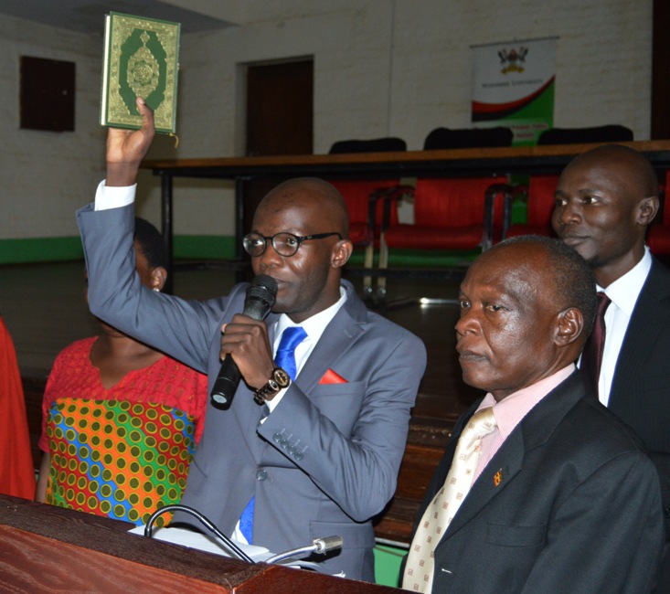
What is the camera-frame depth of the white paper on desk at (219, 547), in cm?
114.9
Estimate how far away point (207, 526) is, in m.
0.96
